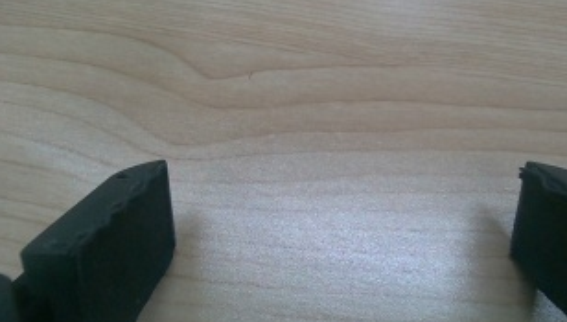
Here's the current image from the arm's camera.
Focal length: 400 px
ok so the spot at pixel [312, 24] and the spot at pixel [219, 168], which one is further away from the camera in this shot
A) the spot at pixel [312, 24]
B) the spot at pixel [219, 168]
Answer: A
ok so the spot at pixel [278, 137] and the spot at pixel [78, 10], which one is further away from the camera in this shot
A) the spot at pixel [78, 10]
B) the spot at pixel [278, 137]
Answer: A
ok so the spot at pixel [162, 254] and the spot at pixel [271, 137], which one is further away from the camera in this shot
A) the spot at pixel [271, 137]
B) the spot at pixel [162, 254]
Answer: A
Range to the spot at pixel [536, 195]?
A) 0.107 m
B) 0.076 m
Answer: B
